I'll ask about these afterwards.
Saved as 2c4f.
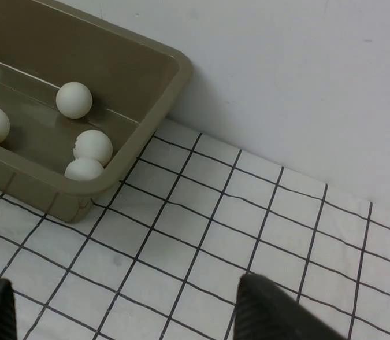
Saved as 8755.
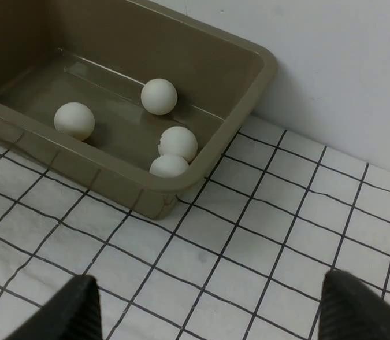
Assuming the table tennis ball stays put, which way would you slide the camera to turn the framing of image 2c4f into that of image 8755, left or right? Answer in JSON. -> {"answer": "left"}
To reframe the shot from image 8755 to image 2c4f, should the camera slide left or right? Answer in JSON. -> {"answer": "right"}
